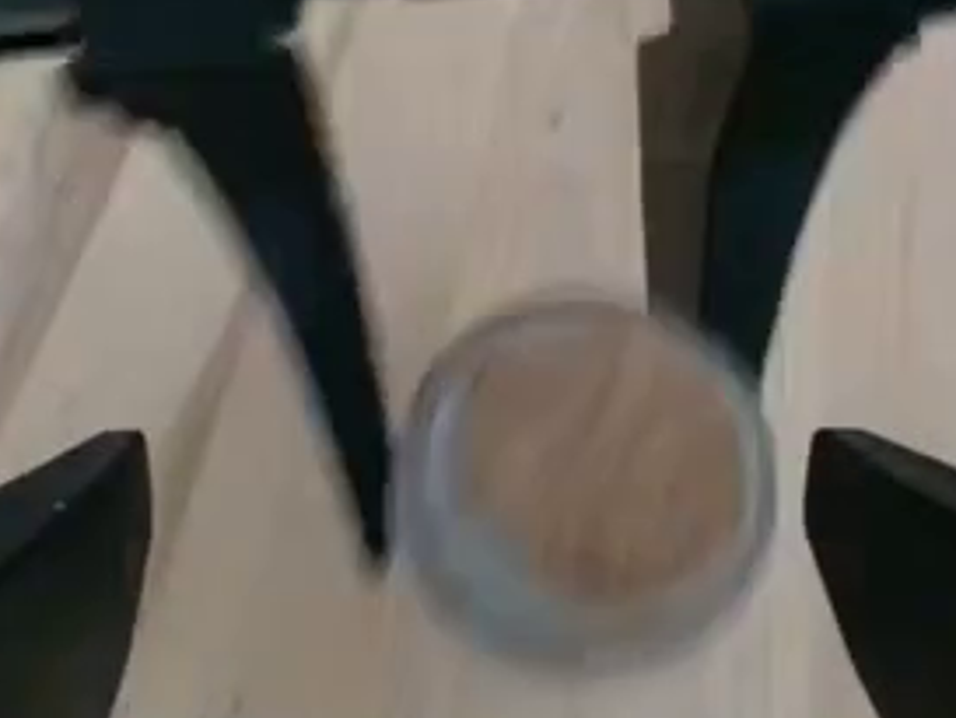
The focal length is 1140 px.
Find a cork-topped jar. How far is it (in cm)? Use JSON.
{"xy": [590, 478], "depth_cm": 11.6}
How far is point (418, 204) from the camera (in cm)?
30.7
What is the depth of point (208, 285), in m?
0.290
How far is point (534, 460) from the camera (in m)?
0.117
